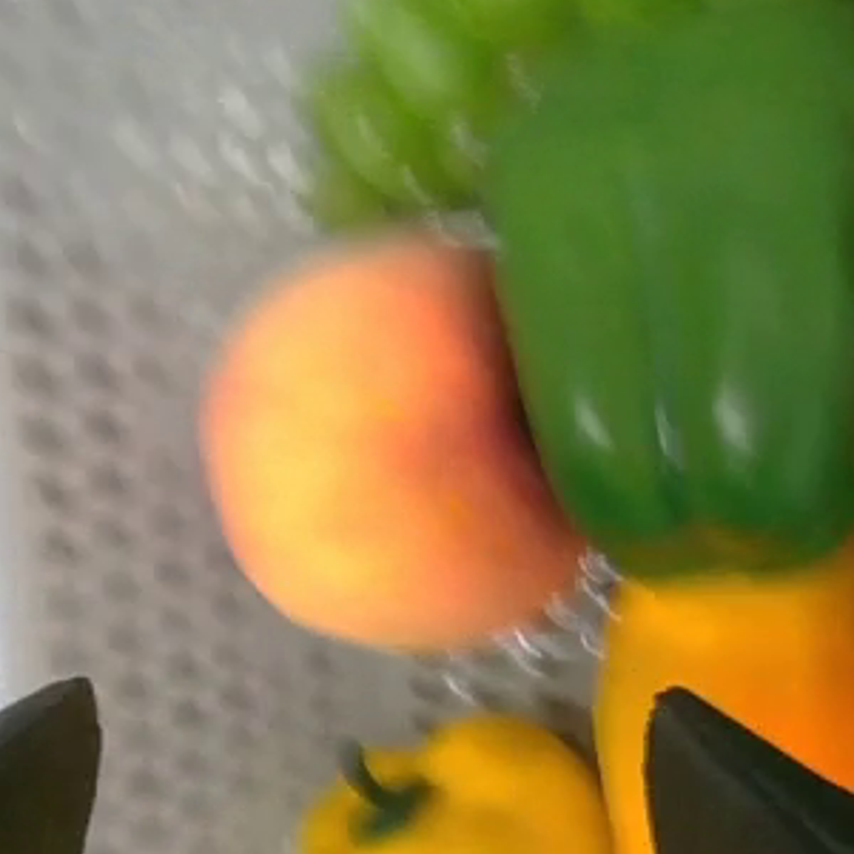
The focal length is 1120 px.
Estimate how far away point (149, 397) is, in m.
0.220
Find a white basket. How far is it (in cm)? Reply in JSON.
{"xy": [75, 61], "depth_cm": 19.7}
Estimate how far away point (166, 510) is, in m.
0.226
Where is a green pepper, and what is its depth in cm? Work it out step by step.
Pixel: (713, 209)
Edges: (664, 24), (799, 565)
Span in pixels = √((799 - 664)² + (565 - 24)²) = 558 px
Real span ≈ 8.5 cm
Distance = focal length · real span / span in pixels = 1120 · 8.5 / 558 = 17.1 cm
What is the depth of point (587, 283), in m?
0.167
